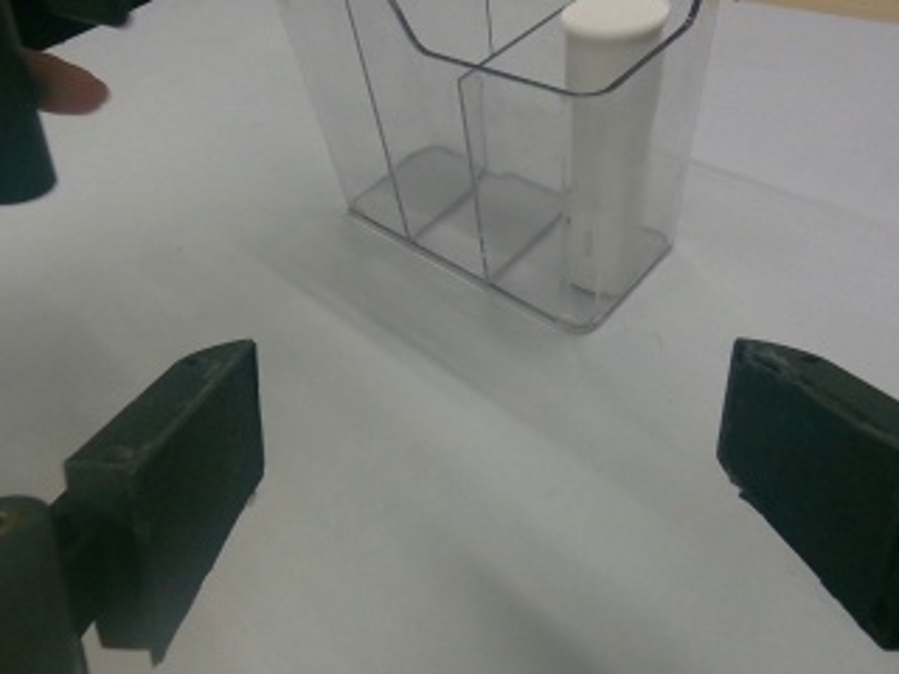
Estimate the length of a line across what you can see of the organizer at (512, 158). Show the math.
Physical size ≈ 13.0 cm
Edge pixels: (335, 165), (686, 165)
Size in the image = 686 - 335 = 351 px
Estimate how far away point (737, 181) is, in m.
0.24
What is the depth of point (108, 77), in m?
0.42
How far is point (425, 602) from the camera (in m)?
0.15
